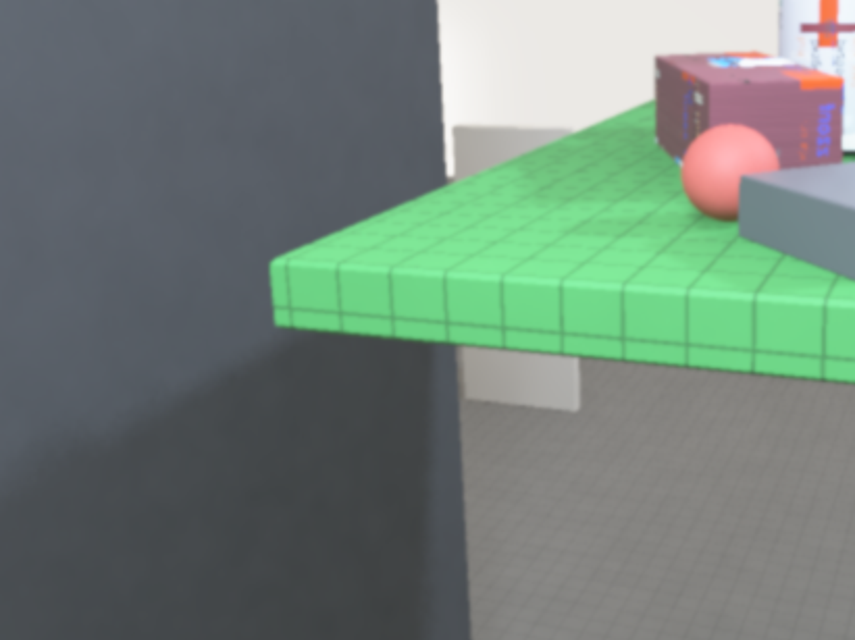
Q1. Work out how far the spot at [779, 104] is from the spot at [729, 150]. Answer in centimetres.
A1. 8.1

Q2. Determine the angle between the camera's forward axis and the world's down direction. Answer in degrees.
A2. 73

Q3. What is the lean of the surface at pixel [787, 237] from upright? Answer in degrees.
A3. 0

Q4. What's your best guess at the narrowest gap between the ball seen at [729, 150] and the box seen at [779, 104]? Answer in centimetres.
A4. 3.3

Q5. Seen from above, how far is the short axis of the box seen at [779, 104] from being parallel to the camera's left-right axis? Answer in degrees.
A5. 4

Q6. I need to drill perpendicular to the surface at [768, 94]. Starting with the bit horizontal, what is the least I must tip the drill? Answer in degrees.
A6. 0

